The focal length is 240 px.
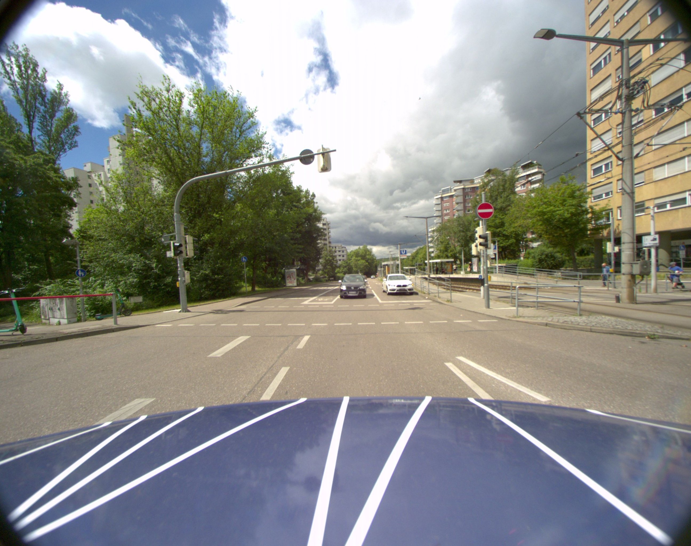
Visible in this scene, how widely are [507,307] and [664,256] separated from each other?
83.8 feet

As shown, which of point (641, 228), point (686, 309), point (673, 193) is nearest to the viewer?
point (686, 309)

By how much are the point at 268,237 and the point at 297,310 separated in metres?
14.7

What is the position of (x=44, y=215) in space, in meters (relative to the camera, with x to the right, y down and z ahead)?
(-27.02, -5.38, 21.69)

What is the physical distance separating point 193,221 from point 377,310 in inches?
664

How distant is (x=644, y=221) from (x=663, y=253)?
3.26 m

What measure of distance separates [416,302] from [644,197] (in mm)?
27053

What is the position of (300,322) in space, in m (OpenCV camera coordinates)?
(-1.60, 1.60, 8.37)

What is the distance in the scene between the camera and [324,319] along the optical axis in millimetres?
8763

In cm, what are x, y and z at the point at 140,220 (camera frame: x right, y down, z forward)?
(-1238, -333, 1453)

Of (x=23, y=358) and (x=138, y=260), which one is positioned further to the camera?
(x=138, y=260)

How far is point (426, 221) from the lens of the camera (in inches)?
1408

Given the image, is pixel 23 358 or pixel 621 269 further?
pixel 621 269

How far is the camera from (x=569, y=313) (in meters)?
8.45

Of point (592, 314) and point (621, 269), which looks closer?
point (592, 314)

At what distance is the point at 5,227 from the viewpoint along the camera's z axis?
56.9 ft

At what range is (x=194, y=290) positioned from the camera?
16379mm

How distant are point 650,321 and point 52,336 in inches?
655

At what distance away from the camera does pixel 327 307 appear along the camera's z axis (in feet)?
38.5

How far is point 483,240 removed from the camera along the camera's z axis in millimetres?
58069

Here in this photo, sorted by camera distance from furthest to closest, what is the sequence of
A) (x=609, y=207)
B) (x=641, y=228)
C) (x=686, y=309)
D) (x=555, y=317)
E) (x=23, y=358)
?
(x=609, y=207), (x=641, y=228), (x=686, y=309), (x=555, y=317), (x=23, y=358)

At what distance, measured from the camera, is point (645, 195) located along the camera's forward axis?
22381 mm

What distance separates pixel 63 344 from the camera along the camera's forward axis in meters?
6.00
